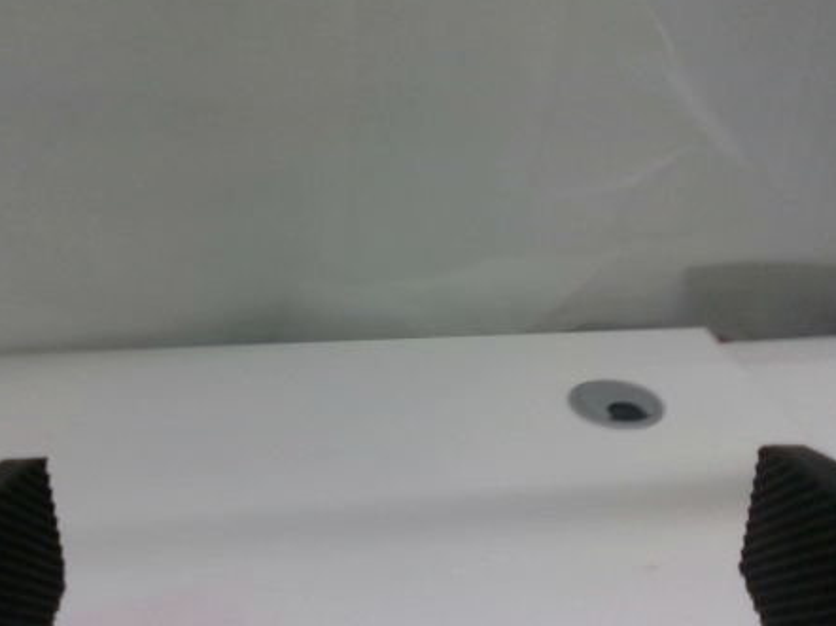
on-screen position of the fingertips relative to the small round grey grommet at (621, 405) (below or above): below
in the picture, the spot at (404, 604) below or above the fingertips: below
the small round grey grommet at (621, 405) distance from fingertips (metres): 0.440
